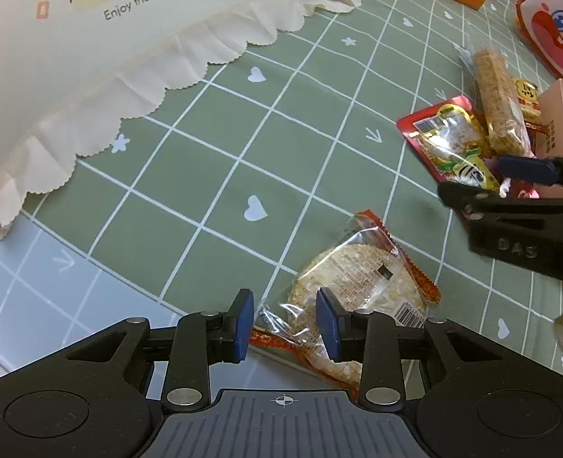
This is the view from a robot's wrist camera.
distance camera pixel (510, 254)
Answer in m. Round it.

Roughly 0.12 meters.

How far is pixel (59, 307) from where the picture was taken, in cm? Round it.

Depth: 16 centimeters.

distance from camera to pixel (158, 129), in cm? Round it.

It's roughly 20 centimeters from the lens.

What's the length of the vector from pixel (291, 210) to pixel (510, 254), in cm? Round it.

Around 13 centimeters, point to point.

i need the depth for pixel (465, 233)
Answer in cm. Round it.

Roughly 22 centimeters from the viewpoint.

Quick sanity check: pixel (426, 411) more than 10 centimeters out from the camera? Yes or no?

No

